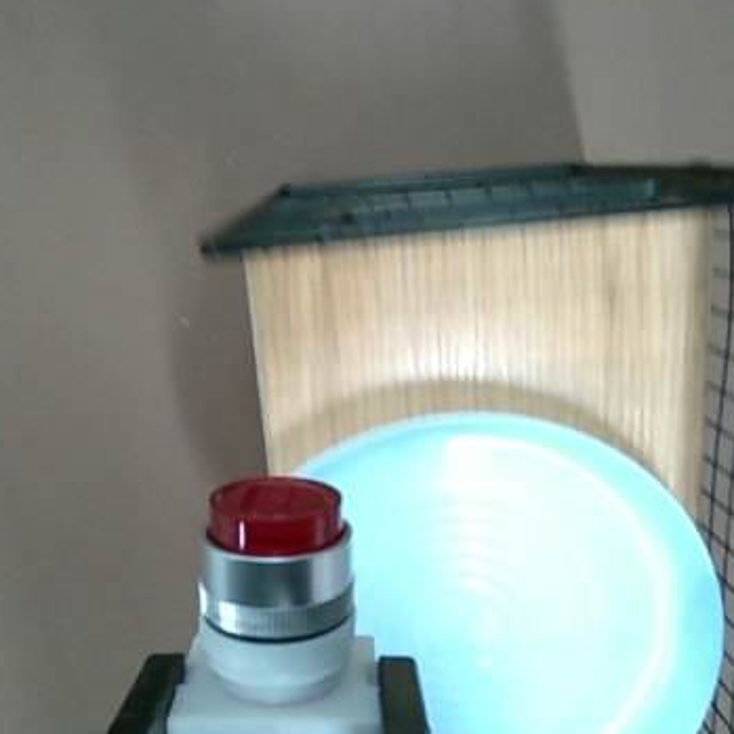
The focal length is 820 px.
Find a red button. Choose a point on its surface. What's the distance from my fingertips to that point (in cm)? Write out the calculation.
Where the fingertips would meet: pixel (279, 731), depth ≈ 16.4 cm
Red button: pixel (270, 518), depth ≈ 13.4 cm
Forward = object depth - fingertip depth = 13.4 - 16.4 = -3.0 cm
Right of the fingertips ≈ 0.0 cm
Down from the fingertips ≈ -4.7 cm
Total distance = √(forward² + right² + down²) = √((-3.0)² + 0.0² + (-4.7)²) = 5.6 cm
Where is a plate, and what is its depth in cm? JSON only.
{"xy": [526, 562], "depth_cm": 29.4}
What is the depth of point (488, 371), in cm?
27.7
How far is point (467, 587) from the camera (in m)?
0.297
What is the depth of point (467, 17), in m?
0.388
